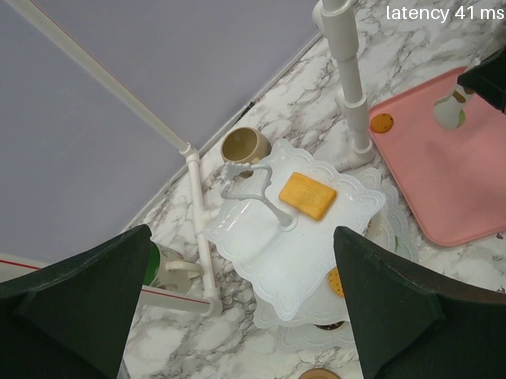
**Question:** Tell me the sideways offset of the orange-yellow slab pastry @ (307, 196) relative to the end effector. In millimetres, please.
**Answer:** 61 mm to the right, approximately.

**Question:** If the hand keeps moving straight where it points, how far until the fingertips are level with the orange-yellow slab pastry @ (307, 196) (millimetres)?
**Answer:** Something like 122 mm.

